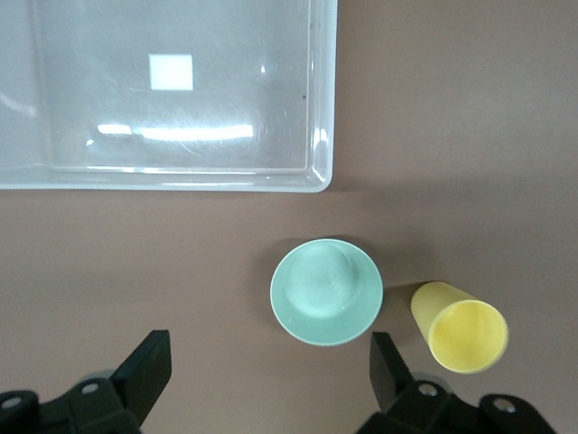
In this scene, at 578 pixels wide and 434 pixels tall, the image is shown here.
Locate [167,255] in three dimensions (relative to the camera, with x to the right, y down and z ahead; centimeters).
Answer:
(-14.5, 4.0, 40.8)

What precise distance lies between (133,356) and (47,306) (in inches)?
14.94

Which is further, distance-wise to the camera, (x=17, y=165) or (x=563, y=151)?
(x=563, y=151)

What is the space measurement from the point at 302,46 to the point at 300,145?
0.338ft

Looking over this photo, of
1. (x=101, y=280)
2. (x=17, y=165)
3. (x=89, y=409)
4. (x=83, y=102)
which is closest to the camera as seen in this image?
(x=89, y=409)

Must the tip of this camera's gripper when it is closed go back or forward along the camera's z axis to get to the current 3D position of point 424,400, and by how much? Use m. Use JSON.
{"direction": "back", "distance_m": 0.064}

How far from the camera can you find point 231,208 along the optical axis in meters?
0.40

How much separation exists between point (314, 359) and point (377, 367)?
31.7 centimetres

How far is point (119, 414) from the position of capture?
8.7 centimetres

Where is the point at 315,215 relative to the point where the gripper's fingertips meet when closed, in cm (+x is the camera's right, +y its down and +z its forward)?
(3.7, -6.8, 23.7)

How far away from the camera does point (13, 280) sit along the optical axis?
412 mm

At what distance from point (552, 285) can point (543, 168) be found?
14.2 cm

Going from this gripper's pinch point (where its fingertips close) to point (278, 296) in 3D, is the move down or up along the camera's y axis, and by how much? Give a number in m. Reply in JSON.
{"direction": "down", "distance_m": 0.023}

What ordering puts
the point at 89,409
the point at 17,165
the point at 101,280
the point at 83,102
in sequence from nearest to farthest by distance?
the point at 89,409, the point at 17,165, the point at 83,102, the point at 101,280

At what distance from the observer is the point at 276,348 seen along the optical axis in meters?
0.43

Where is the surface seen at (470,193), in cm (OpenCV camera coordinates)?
(20.3, -3.1, 39.8)

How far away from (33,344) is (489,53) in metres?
0.63

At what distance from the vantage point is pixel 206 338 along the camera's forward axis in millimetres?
426

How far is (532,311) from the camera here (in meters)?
0.42

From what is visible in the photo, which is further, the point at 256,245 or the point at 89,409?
the point at 256,245

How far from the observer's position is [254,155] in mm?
390

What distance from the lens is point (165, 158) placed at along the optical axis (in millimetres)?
390

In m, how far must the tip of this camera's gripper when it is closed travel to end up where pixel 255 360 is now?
0.29

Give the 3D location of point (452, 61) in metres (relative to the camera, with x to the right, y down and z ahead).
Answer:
(0.172, -0.172, 0.373)

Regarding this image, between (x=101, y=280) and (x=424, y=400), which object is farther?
(x=101, y=280)

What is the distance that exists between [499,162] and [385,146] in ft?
0.43

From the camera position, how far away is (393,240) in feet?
1.34
